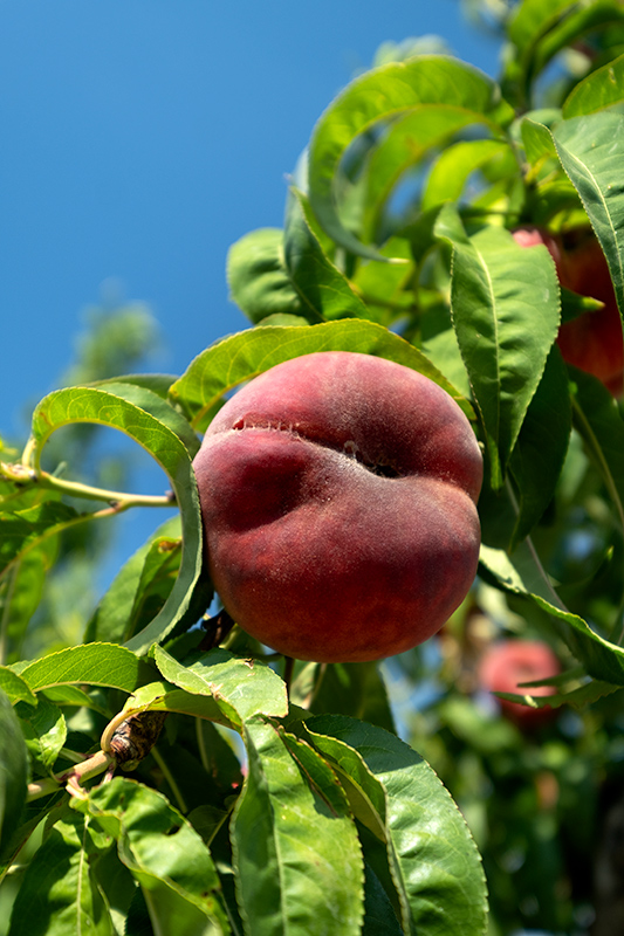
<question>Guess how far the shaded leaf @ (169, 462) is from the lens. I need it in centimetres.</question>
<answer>Close to 28.2 cm.</answer>
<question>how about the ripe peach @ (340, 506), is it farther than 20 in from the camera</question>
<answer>No.</answer>
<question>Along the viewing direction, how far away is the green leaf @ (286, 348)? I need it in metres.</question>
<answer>Roughly 0.302 m from the viewpoint.</answer>
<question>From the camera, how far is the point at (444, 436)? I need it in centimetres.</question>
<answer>Around 28.4 cm.</answer>
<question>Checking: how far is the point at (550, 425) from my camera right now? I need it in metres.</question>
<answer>0.305 m or so.</answer>
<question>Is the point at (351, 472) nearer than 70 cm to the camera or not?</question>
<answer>Yes.</answer>
